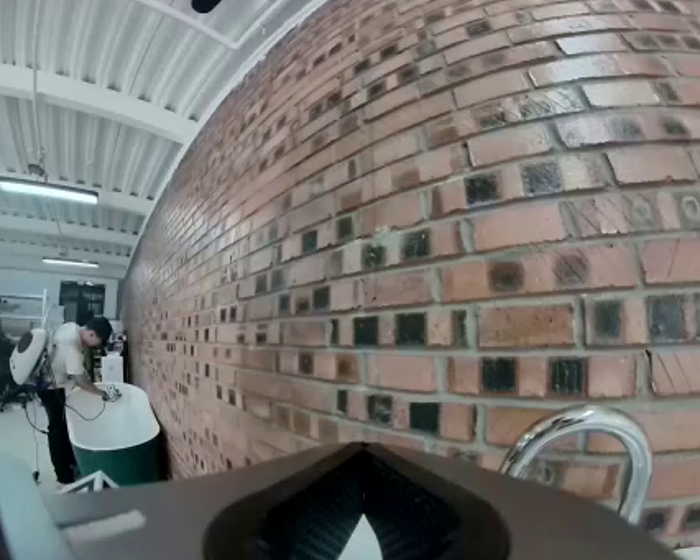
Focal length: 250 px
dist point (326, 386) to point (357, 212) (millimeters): 313
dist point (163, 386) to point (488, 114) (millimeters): 1870
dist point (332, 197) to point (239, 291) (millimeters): 382
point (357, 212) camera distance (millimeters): 435
